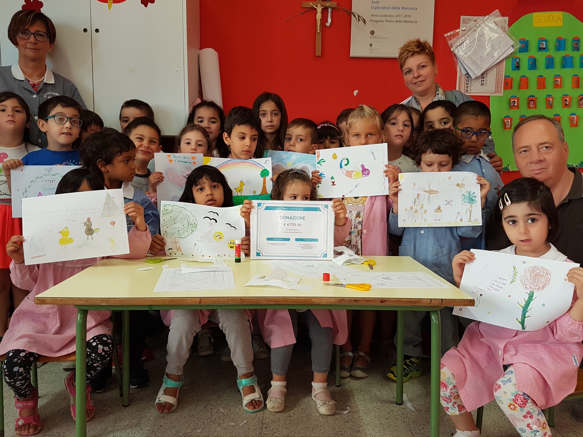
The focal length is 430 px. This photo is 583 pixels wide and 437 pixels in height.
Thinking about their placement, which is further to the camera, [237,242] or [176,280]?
[237,242]

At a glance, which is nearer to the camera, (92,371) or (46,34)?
(92,371)

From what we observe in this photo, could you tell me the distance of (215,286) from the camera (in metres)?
1.57

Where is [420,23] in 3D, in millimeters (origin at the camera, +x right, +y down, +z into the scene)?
(1123, -1708, 3772)

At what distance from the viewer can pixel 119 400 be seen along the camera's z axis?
2171 millimetres

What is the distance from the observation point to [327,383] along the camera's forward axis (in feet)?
7.41

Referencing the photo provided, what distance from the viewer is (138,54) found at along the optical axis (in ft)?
10.7

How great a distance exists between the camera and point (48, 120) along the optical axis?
2576mm

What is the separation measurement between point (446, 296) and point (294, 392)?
3.66 feet

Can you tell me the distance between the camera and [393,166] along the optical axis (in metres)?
2.20

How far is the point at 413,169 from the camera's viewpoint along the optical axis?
2.52 meters

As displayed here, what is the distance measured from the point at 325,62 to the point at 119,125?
1835mm

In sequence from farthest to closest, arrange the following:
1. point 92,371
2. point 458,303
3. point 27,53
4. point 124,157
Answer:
point 27,53, point 124,157, point 92,371, point 458,303

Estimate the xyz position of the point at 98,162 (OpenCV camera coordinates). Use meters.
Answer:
(-0.98, -0.28, 2.21)

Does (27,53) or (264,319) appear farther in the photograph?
(27,53)

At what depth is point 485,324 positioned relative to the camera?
177cm

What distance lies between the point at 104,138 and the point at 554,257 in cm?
214

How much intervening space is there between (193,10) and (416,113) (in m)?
2.06

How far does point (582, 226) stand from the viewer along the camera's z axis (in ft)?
6.41

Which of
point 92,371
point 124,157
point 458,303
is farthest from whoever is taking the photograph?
point 124,157

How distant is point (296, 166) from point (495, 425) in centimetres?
162

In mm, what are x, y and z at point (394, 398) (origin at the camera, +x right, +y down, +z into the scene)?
(522, 913, 2199)

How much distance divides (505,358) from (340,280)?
0.68 meters
